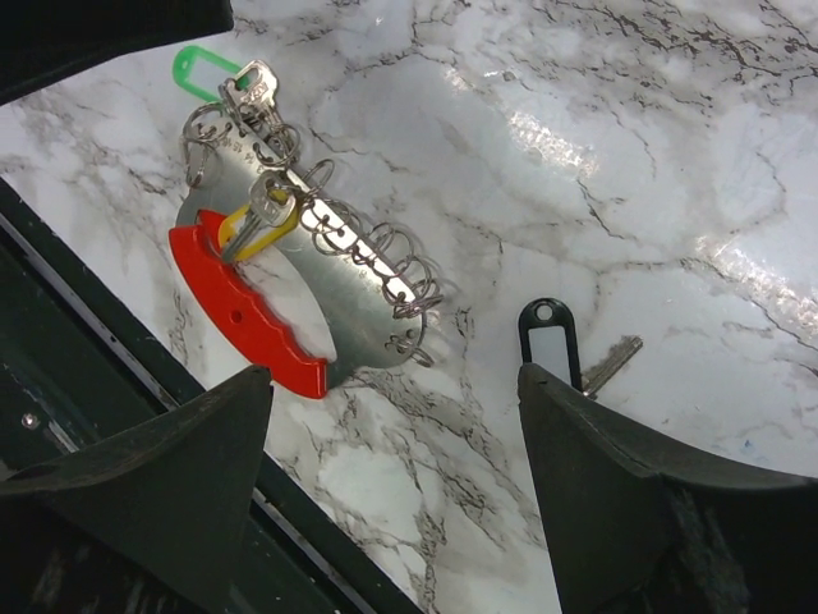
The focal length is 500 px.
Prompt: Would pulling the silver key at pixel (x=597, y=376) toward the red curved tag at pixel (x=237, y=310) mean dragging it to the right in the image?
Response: No.

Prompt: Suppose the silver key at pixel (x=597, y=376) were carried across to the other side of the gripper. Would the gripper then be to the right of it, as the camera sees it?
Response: Yes.

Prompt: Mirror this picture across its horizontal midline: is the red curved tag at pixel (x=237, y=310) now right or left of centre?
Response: Left.

